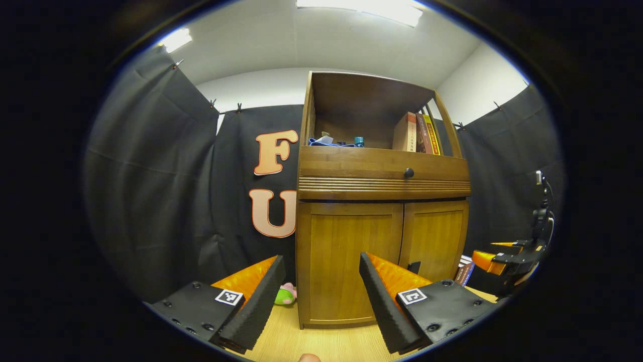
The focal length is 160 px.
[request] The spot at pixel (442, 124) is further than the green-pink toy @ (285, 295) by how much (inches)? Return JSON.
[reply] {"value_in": 12.8}
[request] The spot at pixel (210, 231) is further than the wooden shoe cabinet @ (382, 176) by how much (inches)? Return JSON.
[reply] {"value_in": 15.1}
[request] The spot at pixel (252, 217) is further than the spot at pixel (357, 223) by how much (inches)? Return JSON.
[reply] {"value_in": 20.5}
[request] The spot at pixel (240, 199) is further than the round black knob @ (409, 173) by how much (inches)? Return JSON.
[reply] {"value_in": 21.8}
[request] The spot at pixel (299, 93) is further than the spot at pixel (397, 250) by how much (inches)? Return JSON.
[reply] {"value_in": 35.3}
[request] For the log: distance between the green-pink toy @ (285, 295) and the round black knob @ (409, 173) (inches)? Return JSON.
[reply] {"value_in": 31.0}
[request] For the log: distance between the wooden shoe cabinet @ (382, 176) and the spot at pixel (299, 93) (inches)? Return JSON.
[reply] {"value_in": 52.1}
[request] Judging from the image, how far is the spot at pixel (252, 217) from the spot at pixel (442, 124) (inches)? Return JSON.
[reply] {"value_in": 61.8}
